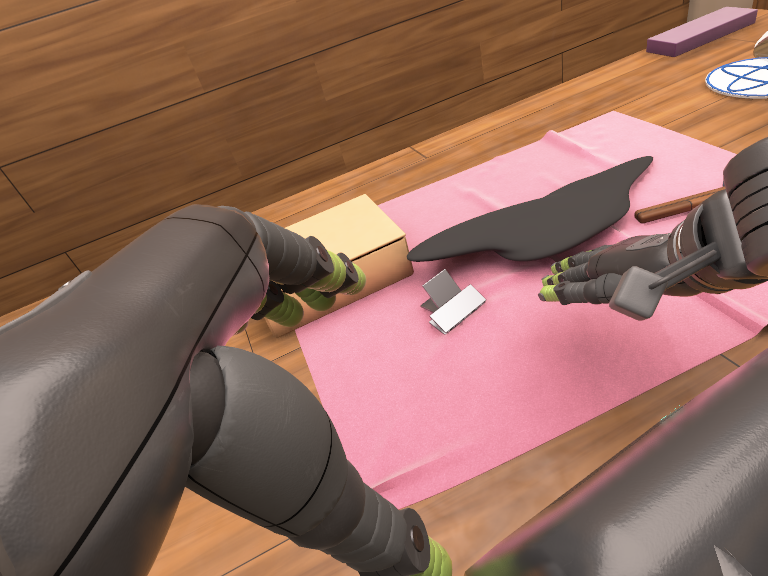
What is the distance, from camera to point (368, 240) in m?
0.693

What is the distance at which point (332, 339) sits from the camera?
0.664 m

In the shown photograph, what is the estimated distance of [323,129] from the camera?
5.306 feet

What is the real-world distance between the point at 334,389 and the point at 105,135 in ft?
3.899

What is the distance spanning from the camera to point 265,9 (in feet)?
4.526

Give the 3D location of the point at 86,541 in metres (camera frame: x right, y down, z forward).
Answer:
(-0.038, 0.033, 0.064)

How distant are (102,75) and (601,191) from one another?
127.0cm

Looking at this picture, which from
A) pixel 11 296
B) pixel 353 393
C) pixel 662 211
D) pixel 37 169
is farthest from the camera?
pixel 11 296

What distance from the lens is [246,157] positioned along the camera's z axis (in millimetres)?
1565

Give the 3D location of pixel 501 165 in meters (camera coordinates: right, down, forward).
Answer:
(0.216, -0.225, 0.918)

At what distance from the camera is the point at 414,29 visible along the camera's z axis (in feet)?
5.152

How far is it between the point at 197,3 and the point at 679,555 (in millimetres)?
1556

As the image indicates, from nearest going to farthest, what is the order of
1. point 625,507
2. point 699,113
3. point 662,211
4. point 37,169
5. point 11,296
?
point 625,507 < point 662,211 < point 699,113 < point 37,169 < point 11,296

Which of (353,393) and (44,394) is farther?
(353,393)

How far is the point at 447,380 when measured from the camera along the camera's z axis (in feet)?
1.863

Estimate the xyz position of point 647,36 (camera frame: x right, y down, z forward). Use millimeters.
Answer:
(1023, -976, 1942)

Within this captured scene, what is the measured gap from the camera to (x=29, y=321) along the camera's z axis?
3.29 inches

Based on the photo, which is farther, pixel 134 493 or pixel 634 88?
pixel 634 88

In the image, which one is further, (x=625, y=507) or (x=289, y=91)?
(x=289, y=91)

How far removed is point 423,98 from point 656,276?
1550 mm

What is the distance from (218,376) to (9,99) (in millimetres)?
1553

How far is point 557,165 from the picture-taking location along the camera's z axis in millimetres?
873

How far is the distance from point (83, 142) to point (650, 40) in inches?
57.51
